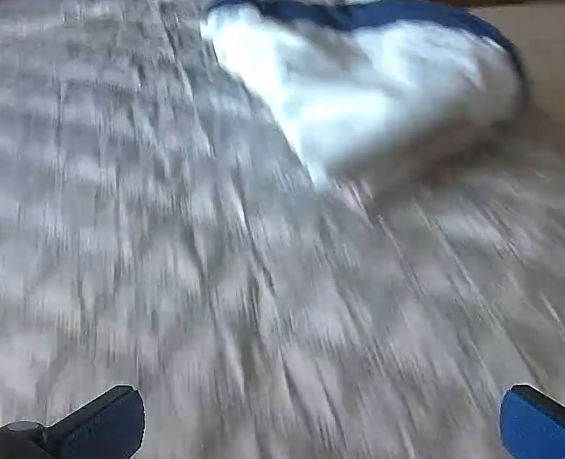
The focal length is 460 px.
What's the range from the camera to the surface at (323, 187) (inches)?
11.9 in

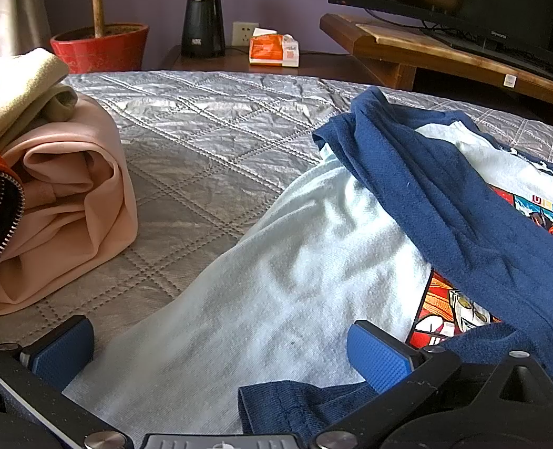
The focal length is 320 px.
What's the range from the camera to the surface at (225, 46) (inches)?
48.2 in

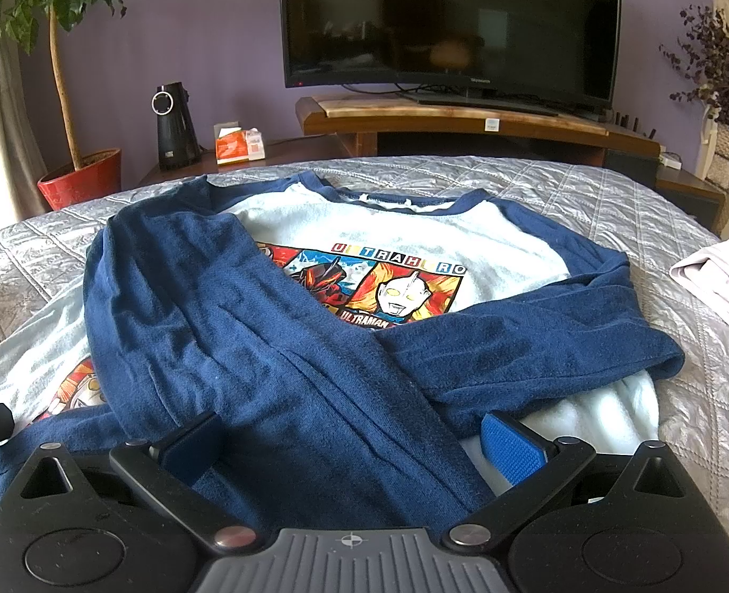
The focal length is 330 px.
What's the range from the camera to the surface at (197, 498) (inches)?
2.6 in

